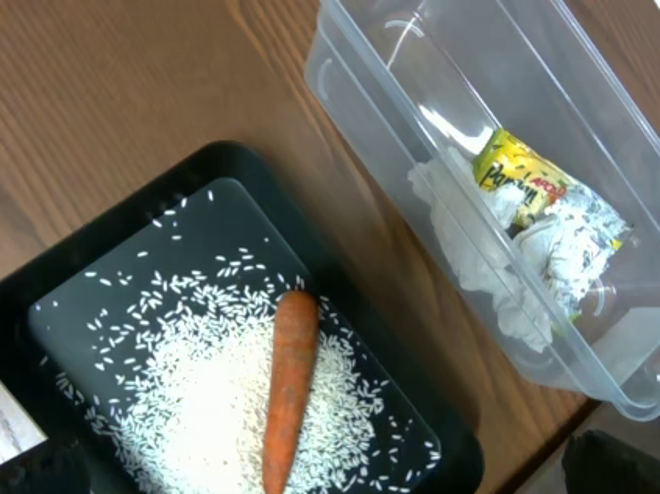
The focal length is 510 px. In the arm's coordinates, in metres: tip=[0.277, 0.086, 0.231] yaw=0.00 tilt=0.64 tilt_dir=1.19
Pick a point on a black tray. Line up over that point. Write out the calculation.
Black tray: at (19, 332)
Where the gripper would land: (221, 380)
Gap right in the picture ~ -0.118 m
Gap up in the picture ~ 0.028 m
Picture right, in the arm's axes = (cos(yaw), sin(yaw)) = (cos(0.00), sin(0.00)) = (1.000, 0.000)
Picture up, in the arm's axes = (-sin(yaw), cos(yaw)) = (0.000, 1.000)
Move = gap right * picture right + gap up * picture up = -0.118 * (1.000, 0.000) + 0.028 * (0.000, 1.000) = (-0.118, 0.028) m
New position = tip + move = (0.277, 0.086) + (-0.118, 0.028) = (0.159, 0.114) m
Length of the move = sqrt((-0.118)**2 + 0.028**2) = 0.121 m
Lined up already (within 0.02 m)? 0.121 >= 0.02, so no
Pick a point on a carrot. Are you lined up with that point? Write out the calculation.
Carrot: at (297, 317)
Where the gripper would land: (221, 380)
Gap right in the picture ~ 0.042 m
Gap up in the picture ~ 0.040 m
Picture right, in the arm's axes = (cos(yaw), sin(yaw)) = (cos(0.00), sin(0.00)) = (1.000, 0.000)
Picture up, in the arm's axes = (-sin(yaw), cos(yaw)) = (0.000, 1.000)
Move = gap right * picture right + gap up * picture up = 0.042 * (1.000, 0.000) + 0.040 * (0.000, 1.000) = (0.042, 0.040) m
New position = tip + move = (0.277, 0.086) + (0.042, 0.040) = (0.319, 0.126) m
Length of the move = sqrt(0.042**2 + 0.040**2) = 0.058 m
Lined up (within 0.02 m)? 0.058 >= 0.02, so no
